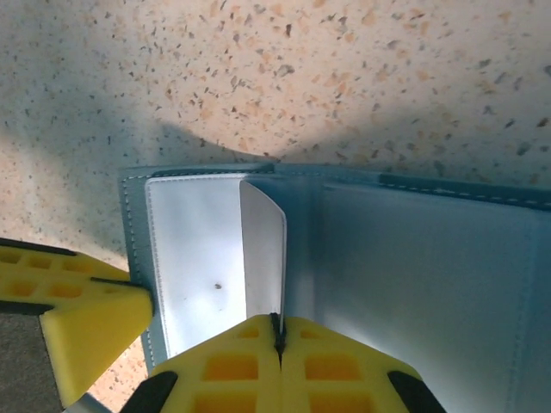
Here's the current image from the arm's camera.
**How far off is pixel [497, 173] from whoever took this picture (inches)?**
3.5

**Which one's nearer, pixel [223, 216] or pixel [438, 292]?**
pixel [438, 292]

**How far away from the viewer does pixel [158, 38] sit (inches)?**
5.2

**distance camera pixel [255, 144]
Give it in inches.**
4.8

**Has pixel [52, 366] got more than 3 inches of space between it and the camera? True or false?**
True

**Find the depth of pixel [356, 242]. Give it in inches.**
4.1

